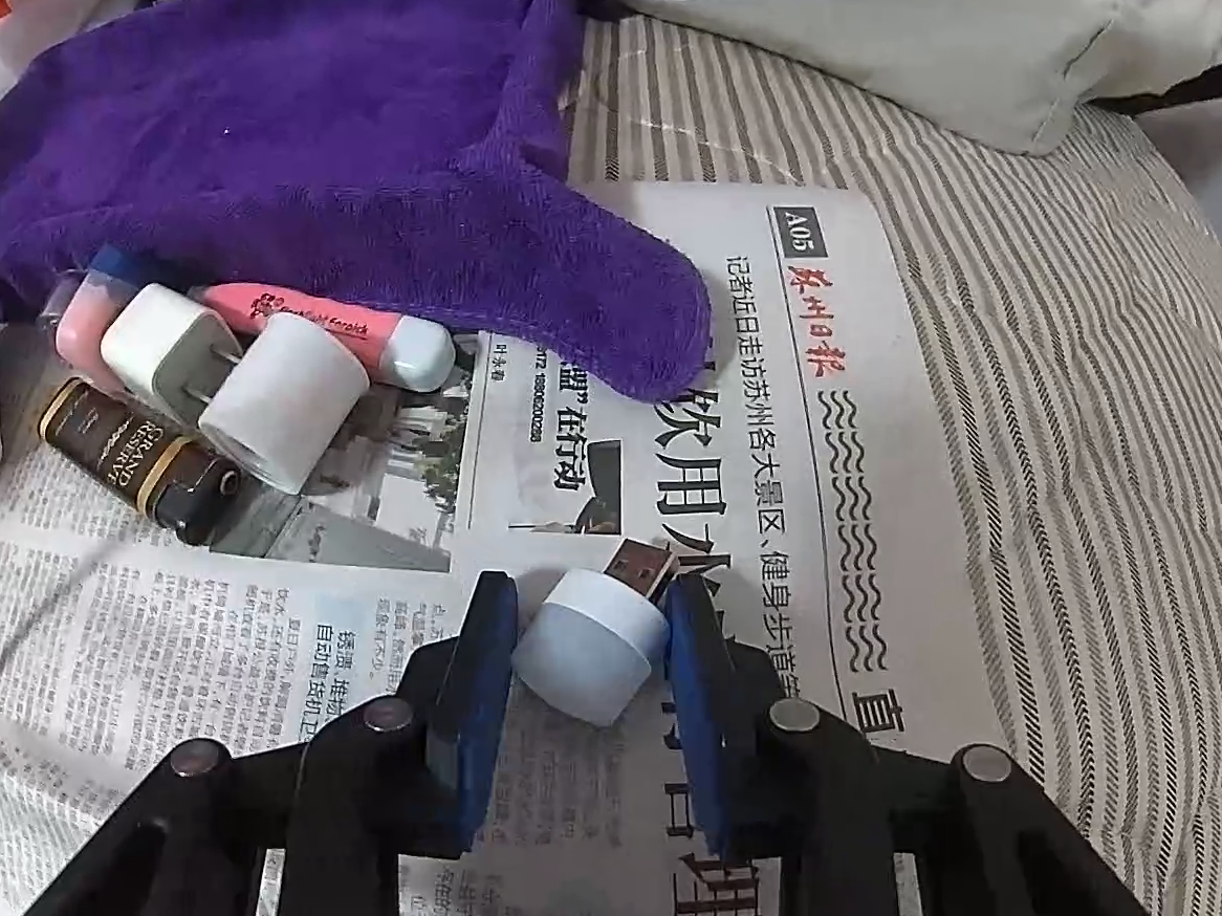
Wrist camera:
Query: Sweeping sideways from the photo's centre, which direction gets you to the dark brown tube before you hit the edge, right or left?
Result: left
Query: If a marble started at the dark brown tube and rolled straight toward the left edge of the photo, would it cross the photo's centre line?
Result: no
